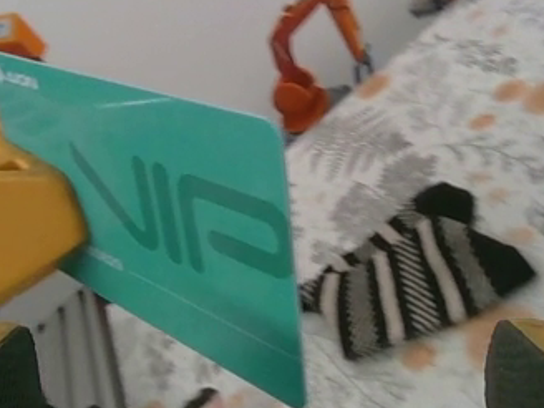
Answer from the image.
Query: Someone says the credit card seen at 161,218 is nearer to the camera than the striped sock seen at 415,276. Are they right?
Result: yes
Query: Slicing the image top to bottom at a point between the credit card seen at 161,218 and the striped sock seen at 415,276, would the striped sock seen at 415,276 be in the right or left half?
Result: right
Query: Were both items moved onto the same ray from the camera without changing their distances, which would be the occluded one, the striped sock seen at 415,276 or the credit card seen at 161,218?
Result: the striped sock
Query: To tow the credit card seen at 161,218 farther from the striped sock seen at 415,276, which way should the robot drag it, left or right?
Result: left
